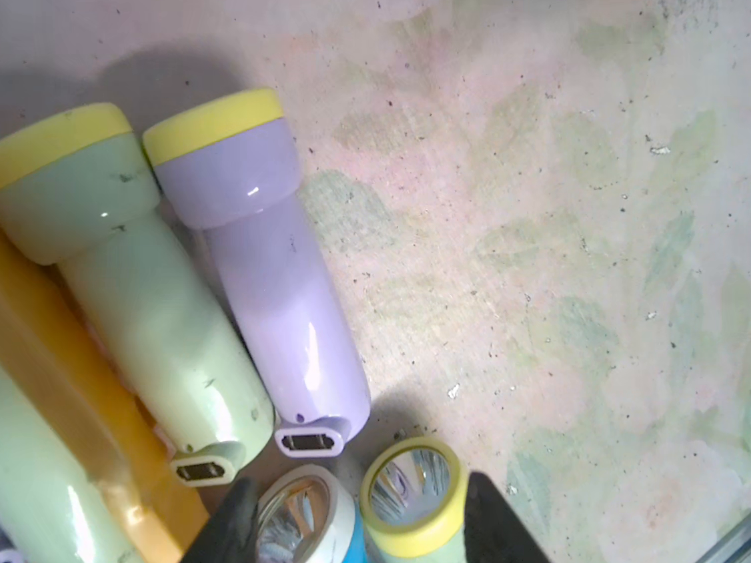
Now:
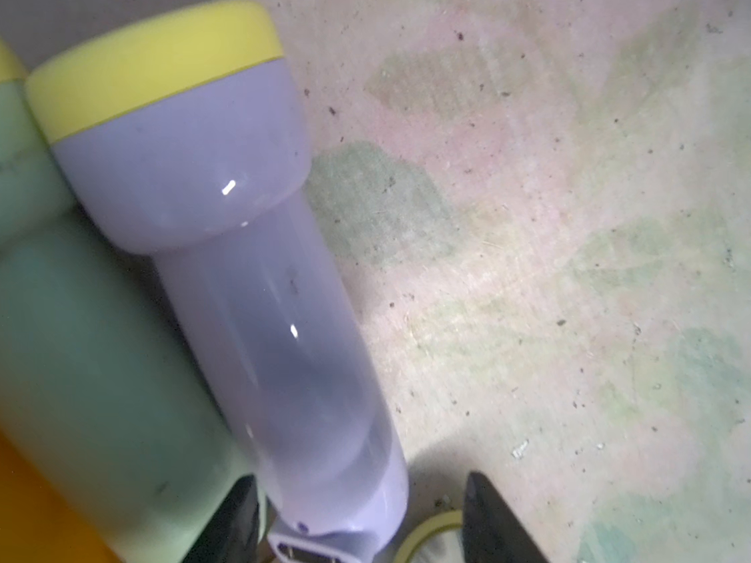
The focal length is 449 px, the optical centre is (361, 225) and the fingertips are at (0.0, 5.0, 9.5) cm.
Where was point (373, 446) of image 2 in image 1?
[345, 356]
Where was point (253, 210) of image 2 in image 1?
[266, 203]
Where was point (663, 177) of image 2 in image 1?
[531, 190]
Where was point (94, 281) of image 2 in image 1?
[170, 249]
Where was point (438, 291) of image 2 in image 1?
[386, 271]
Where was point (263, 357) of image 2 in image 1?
[275, 291]
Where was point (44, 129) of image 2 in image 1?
[150, 158]
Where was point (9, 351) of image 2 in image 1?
[125, 286]
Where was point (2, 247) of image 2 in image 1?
[128, 222]
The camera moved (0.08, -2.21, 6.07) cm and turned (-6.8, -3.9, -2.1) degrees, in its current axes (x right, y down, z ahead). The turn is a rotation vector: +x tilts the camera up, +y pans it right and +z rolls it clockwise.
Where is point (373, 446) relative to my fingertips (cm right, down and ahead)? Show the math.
Same point in image 1: (345, 356)
Lens distortion: small
Without the rotation = (345, 356) rotated by (6.8, 3.9, 2.1) degrees = (372, 300)
Parallax in y = 300 − 446 = -146 px
Pixels from centre = 300 − 225 = 75 px
Depth = (focal length × move down − pixels from centre × move ahead) ÷ parallax = (449 × (-2.21) − 75 × 6.07) ÷ (-146) = (-992.29 − 455.25) ÷ (-146) = -1447.54 ÷ (-146) = 9.9 cm
Right of the camera ≈ 0.3 cm
Down from the camera ≈ 4.6 cm
From the fingertips = (right, down, depth) − fingertips = (0.3, 4.6, 9.9) − (0.0, 5.0, 9.5) = (0.3, -0.4, 0.4) cm
Would the fingertips close on that exact spot? maybe
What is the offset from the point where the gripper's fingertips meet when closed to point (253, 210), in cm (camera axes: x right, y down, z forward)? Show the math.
Same point in image 1: (266, 203)
Lens distortion: small
Without the rotation = (266, 203) rotated by (6.8, 3.9, 2.1) degrees = (298, 147)
Parallax in y = 147 − 210 = -63 px
Pixels from centre = 147 − 225 = -78 px
Depth = (focal length × move down − pixels from centre × move ahead) ÷ parallax = (449 × (-2.21) − (-78) × 6.07) ÷ (-63) = (-992.29 − (-473.46)) ÷ (-63) = -518.83 ÷ (-63) = 8.2 cm
Right of the camera = (x − centre x) × depth ÷ focal length = (253 − 361) × 8.2 ÷ 449 = -2.0 cm
Down from the camera = (y − centre y) × depth ÷ focal length = (210 − 225) × 8.2 ÷ 449 = -0.3 cm
From the fingertips = (right, down, depth) − fingertips = (-2.0, -0.3, 8.2) − (0.0, 5.0, 9.5) = (-2.0, -5.3, -1.3) cm
Would the fingertips close on that exact spot? no
